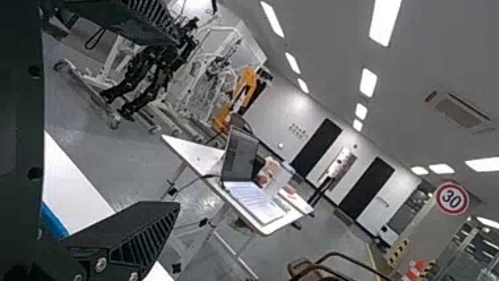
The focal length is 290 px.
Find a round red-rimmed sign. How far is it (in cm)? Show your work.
Position in the image: (452, 197)
Edge pixels: (436, 199), (468, 199)
Size in pixels = 468 - 436 = 32 px
Physical size ≈ 46.8 cm
Depth = focal length · physical size / size in pixels = 290 · 46.8 / 32 = 424.1 cm
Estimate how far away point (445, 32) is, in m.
2.78
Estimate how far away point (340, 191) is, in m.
8.61
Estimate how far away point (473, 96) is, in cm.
338.6
